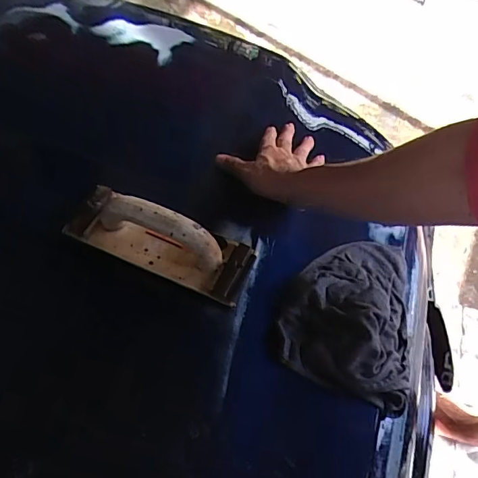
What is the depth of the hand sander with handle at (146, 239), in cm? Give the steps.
Edge pixels: (80, 207), (245, 278)
Physical size: about 20.7 cm
Apparent size = sqrt((245 - 80)^2 + (278 - 207)^2) = 180 px
Focal length: about 450 px
Depth = focal length * physical size / apparent size = 450 * 20.7 / 180 = 51.8 cm
